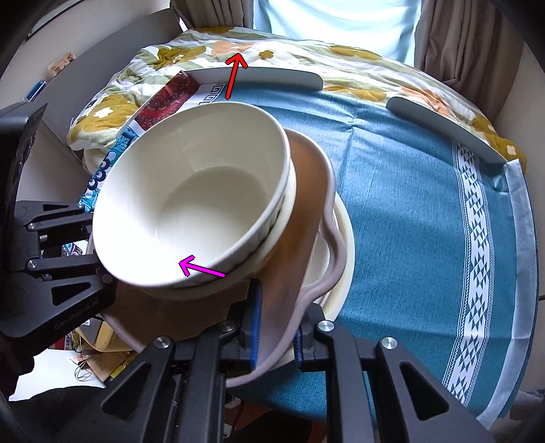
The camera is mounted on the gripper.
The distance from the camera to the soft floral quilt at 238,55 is 24.5 inches.
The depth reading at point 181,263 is 4.5 inches.
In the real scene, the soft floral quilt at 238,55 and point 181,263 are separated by 35.8 inches, point to point.
